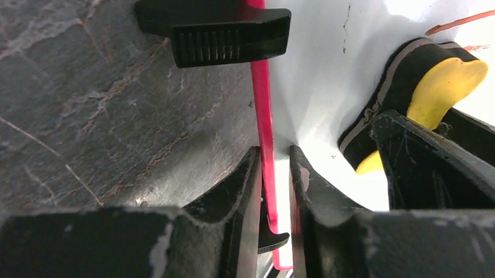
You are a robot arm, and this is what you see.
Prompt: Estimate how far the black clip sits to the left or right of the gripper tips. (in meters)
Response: left by 0.012

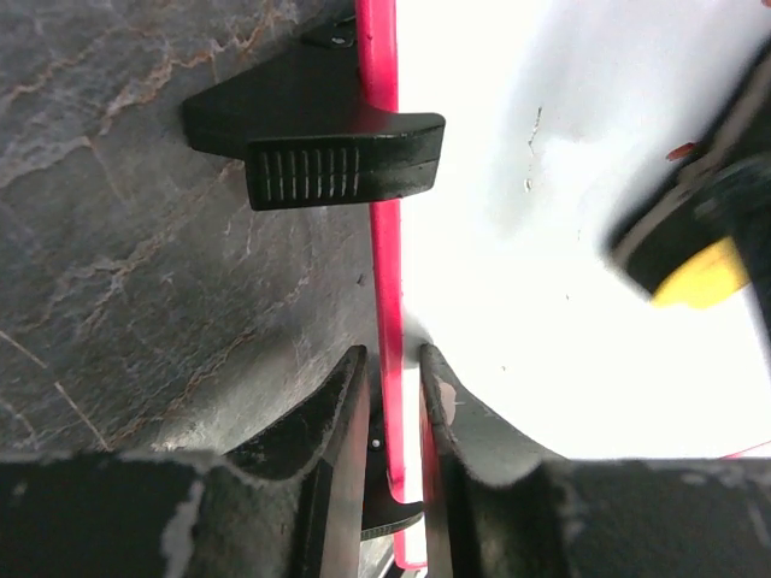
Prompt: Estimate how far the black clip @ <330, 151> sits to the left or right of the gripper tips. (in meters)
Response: left by 0.008

